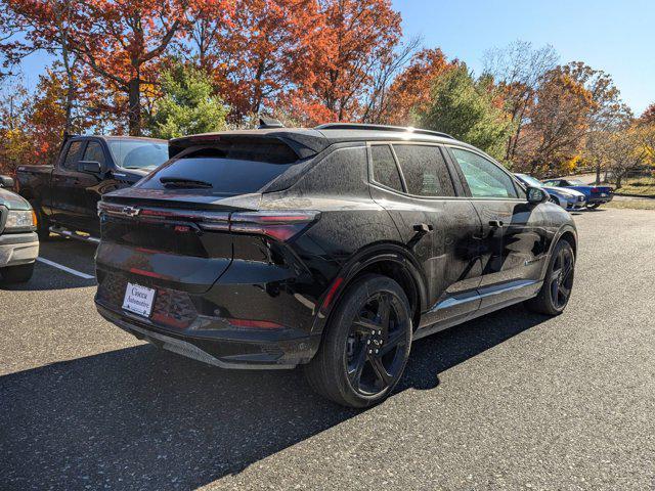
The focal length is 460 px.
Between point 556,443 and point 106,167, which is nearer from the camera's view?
point 556,443

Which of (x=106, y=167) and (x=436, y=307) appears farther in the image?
(x=106, y=167)

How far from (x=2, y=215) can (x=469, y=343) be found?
4938mm

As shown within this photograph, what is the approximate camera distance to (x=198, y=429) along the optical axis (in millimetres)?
2586

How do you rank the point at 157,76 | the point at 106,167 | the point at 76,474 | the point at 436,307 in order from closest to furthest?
the point at 76,474, the point at 436,307, the point at 106,167, the point at 157,76

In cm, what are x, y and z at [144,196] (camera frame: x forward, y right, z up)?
(276, -108, 29)

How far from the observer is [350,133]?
308 centimetres

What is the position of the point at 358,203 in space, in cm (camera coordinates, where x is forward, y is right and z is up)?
(278, 19, 25)

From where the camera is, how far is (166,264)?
257 cm

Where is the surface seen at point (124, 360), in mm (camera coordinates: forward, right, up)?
(3482, -1523, -863)

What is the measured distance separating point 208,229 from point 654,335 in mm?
4234

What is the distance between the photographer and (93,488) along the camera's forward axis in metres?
2.08

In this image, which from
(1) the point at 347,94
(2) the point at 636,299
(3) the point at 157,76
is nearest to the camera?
(2) the point at 636,299

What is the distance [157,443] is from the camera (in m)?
2.44

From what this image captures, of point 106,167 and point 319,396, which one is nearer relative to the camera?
point 319,396

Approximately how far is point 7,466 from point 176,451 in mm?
771

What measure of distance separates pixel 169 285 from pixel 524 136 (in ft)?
115

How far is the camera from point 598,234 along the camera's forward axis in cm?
1201

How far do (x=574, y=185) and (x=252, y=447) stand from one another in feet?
80.0

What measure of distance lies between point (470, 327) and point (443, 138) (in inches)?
72.7

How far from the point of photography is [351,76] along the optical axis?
28047mm

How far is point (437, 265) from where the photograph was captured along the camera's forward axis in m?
3.21

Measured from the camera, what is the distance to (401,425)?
2695mm
